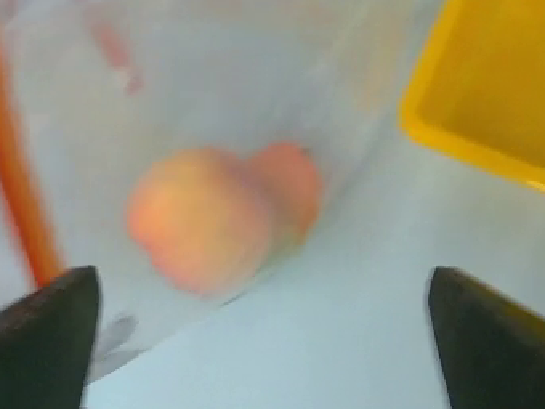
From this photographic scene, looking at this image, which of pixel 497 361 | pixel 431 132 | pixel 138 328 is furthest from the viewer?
pixel 138 328

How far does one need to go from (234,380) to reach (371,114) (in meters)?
0.21

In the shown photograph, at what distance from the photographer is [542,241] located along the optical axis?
1.280 feet

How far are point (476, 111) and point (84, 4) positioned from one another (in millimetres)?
334

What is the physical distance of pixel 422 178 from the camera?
426 mm

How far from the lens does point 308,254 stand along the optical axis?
0.45 meters

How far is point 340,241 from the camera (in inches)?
17.47

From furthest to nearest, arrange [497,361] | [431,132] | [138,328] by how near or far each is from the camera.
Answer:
[138,328] → [431,132] → [497,361]

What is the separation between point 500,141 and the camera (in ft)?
1.33

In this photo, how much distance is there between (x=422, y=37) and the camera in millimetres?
437

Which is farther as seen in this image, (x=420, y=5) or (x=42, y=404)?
(x=420, y=5)

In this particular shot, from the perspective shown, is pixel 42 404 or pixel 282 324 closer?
pixel 42 404

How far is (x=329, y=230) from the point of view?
1.468 ft

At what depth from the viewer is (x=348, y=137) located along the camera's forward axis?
45.0 centimetres

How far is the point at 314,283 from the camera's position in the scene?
17.61 inches

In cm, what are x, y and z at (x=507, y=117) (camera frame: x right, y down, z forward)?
(14.9, -5.5, 40.6)

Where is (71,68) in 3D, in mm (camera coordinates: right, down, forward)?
(-169, -115, 536)

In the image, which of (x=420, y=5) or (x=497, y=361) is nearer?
(x=497, y=361)

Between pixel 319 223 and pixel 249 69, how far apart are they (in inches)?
5.18

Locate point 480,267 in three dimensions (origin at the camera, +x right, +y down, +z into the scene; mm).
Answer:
(132, 39, 403)

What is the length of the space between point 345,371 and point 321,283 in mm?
62

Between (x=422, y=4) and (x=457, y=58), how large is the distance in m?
0.07
